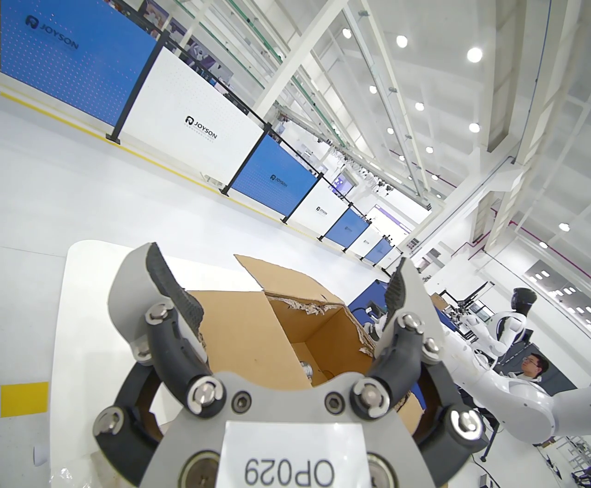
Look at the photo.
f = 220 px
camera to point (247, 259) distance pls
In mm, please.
Roughly 423 millimeters from the viewpoint.

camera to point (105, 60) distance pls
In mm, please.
Roughly 1755 millimeters from the viewpoint.

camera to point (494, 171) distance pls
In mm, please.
Roughly 6055 millimeters from the viewpoint.

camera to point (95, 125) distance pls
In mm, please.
Roughly 2036 millimeters from the viewpoint.

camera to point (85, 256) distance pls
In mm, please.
Roughly 362 millimeters from the viewpoint.

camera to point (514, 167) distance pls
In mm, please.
Roughly 5743 millimeters from the viewpoint.

